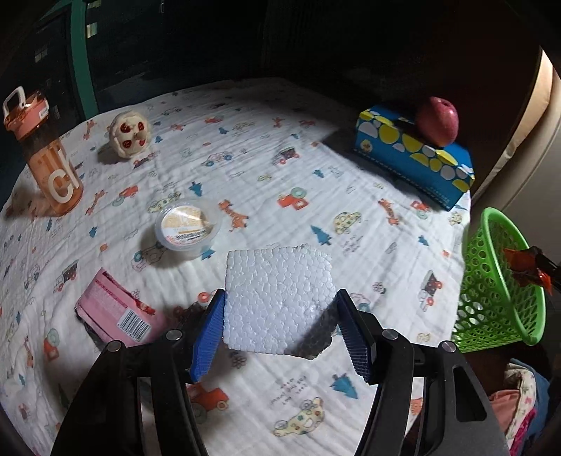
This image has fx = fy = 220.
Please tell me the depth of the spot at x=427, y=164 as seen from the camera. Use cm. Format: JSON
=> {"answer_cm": 27.2}
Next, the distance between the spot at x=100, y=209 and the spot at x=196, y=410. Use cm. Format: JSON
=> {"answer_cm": 28.8}
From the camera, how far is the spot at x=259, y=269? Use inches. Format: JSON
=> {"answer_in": 4.8}
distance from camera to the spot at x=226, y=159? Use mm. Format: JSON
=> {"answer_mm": 314}
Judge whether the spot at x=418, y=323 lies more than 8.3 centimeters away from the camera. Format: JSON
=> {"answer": true}
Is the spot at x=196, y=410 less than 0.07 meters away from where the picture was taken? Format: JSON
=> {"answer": false}
